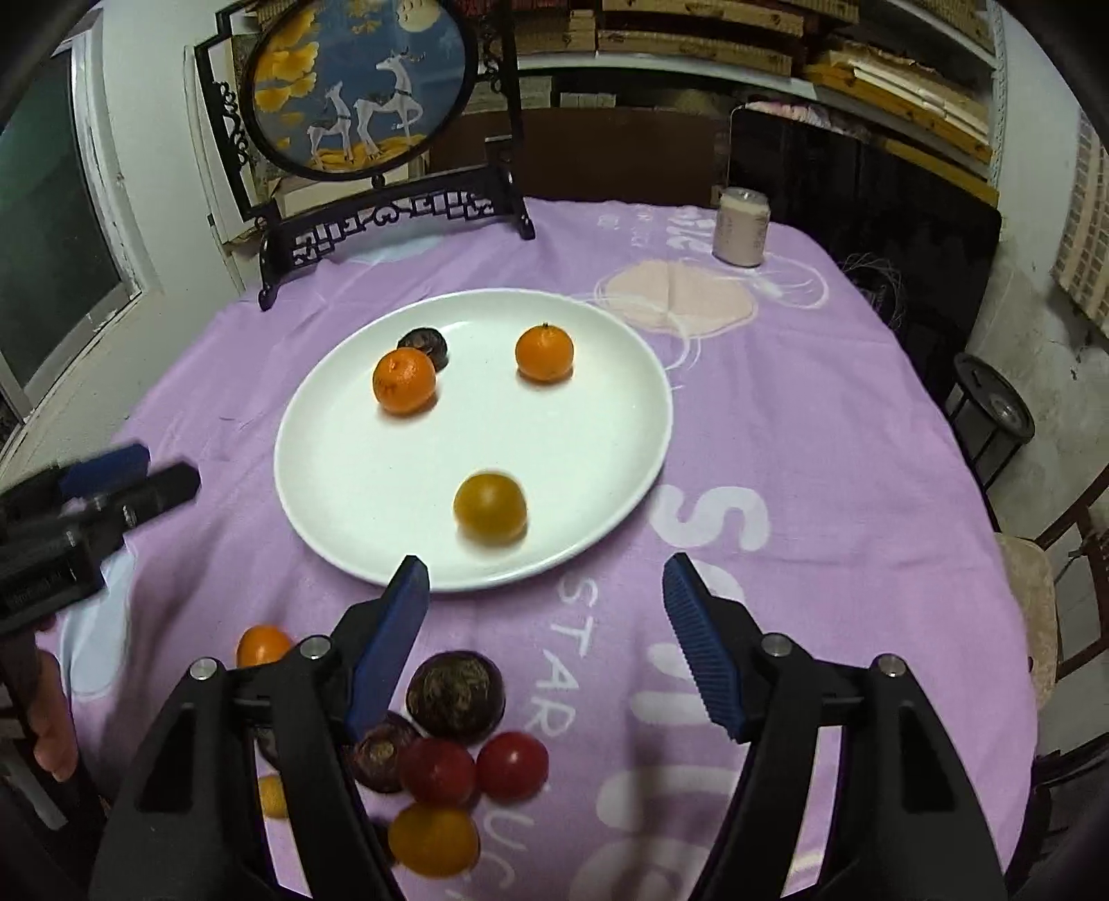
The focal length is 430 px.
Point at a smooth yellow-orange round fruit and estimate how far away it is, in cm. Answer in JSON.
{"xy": [491, 511], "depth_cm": 19.7}
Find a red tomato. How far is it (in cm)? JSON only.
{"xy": [513, 764], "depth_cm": 13.1}
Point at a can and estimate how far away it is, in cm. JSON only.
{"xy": [745, 211], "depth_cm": 39.0}
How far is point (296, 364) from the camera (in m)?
0.347
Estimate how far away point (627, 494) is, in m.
0.206
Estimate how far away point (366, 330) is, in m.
0.311
